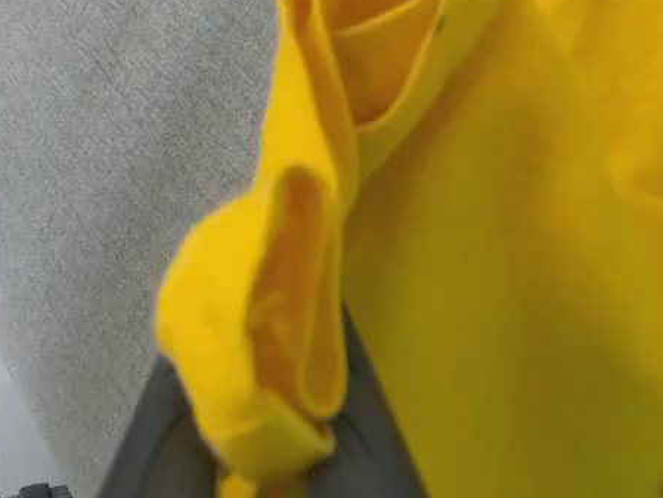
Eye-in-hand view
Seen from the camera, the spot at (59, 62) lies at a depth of 26.7 cm.
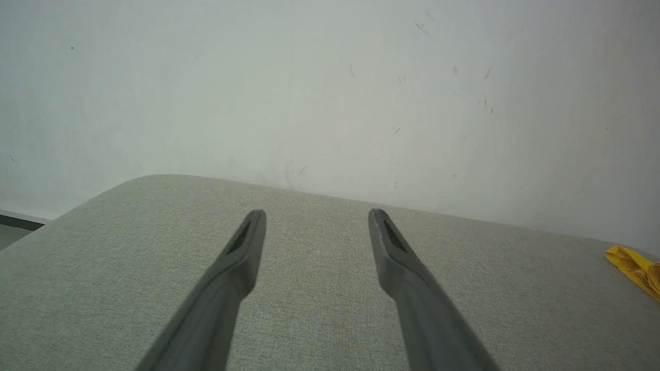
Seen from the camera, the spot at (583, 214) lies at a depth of 62.5 cm.
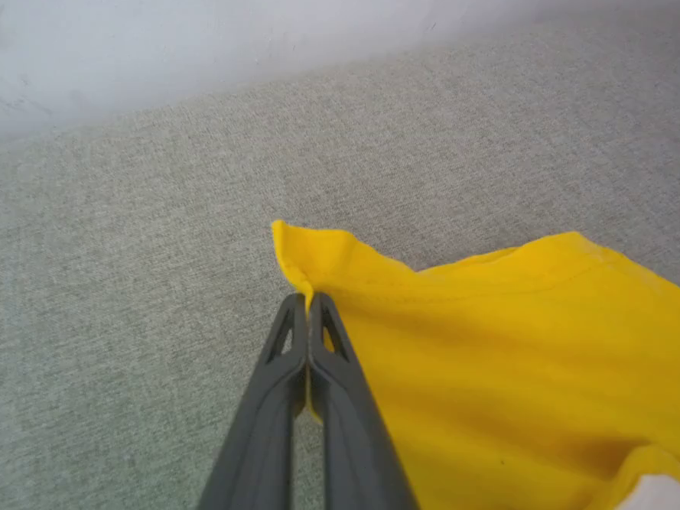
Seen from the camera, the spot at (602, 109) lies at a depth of 22.5 cm.
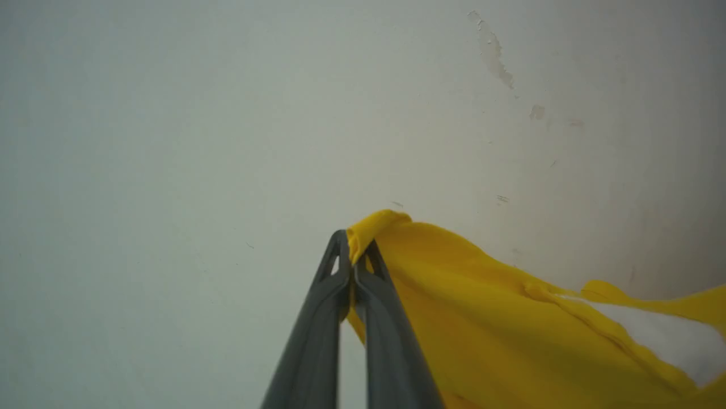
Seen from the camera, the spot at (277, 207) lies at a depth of 35.9 cm.
